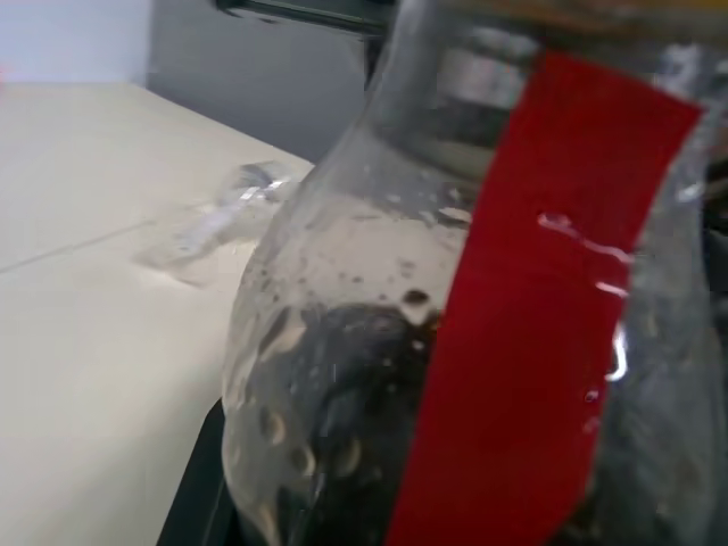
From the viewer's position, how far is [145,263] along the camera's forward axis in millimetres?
359
